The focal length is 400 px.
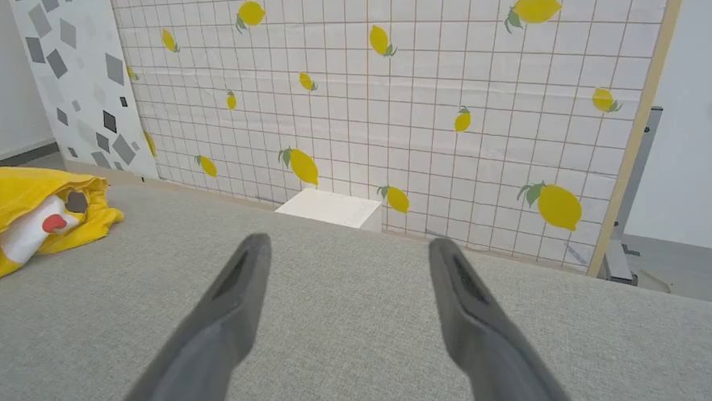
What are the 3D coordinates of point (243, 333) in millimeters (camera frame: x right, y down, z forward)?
(-23, 27, 80)

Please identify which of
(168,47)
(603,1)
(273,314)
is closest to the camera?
(273,314)

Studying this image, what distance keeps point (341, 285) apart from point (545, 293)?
16.1 cm

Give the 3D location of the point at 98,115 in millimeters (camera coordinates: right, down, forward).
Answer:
(-853, -283, 1262)

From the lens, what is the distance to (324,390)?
22.6 centimetres

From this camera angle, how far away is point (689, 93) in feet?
2.529

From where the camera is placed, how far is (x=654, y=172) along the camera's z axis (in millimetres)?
849

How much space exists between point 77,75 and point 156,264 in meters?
1.216

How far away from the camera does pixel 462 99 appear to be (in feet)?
2.551

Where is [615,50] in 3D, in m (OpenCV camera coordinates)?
(0.414, -0.239, 0.650)

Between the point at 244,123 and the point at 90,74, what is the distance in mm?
592

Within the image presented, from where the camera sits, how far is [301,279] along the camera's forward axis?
0.326 meters

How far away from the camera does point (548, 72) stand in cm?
70.2

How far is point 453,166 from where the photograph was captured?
841 mm

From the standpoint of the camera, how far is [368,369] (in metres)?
0.240

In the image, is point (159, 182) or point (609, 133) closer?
point (609, 133)

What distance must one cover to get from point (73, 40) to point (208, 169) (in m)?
0.582

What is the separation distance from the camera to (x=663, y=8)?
606 millimetres

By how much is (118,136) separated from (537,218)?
1264 millimetres

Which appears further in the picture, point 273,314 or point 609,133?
point 609,133

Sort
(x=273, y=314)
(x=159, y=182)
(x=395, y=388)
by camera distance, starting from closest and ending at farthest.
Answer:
(x=395, y=388), (x=273, y=314), (x=159, y=182)

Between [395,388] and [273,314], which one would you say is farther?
[273,314]

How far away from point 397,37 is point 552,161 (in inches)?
14.77
